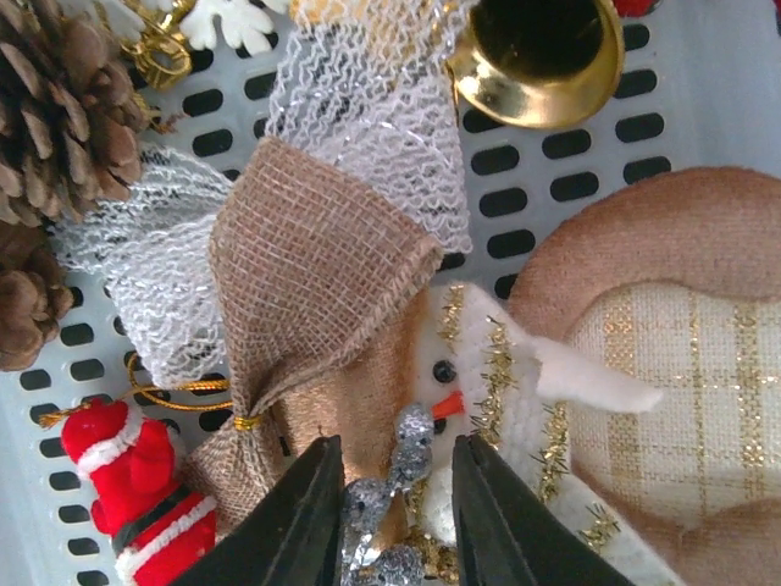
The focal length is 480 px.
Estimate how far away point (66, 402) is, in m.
0.12
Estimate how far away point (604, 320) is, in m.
0.09
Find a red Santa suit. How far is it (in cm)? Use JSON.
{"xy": [159, 521], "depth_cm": 10.0}
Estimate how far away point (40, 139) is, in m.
0.08
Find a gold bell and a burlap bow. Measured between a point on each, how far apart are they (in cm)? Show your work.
Gold bell: pixel (538, 64), depth: about 9.2 cm
Burlap bow: pixel (321, 267), depth: about 8.6 cm
Offset across the image: about 5.7 cm
Depth offset = 9.2 - 8.6 = 0.6 cm
Distance = sqrt(offset across the image^2 + depth offset^2) = sqrt(5.7^2 + 0.6^2) = 5.7 cm
